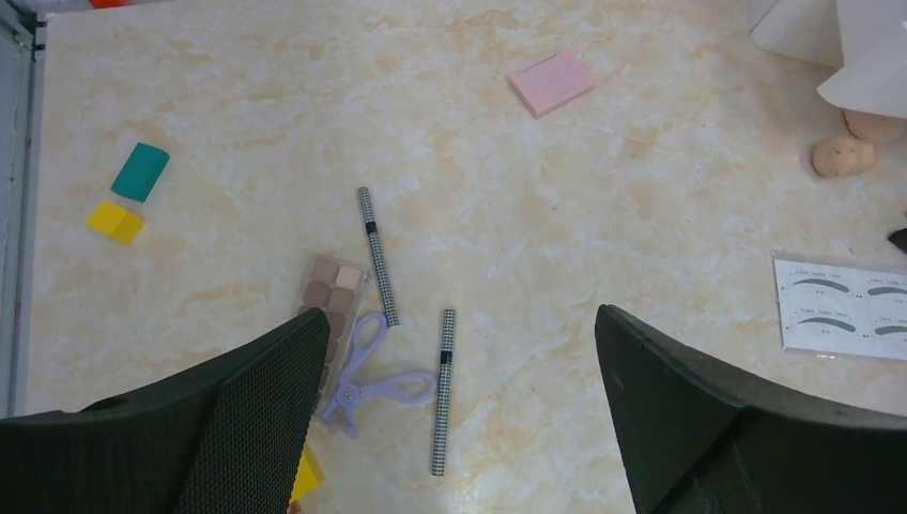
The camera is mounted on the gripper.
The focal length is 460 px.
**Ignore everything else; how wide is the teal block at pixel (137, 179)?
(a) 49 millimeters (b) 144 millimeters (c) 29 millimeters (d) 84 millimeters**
c

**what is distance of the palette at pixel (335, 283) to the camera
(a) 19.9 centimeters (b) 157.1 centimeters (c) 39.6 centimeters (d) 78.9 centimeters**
c

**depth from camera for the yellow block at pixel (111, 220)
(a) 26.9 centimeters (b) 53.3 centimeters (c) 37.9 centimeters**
c

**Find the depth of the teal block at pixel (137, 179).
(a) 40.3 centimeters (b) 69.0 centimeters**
a

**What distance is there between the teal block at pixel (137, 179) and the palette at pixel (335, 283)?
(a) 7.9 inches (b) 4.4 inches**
a

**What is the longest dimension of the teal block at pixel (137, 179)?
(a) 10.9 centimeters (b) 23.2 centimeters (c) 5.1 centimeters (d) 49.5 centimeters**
c

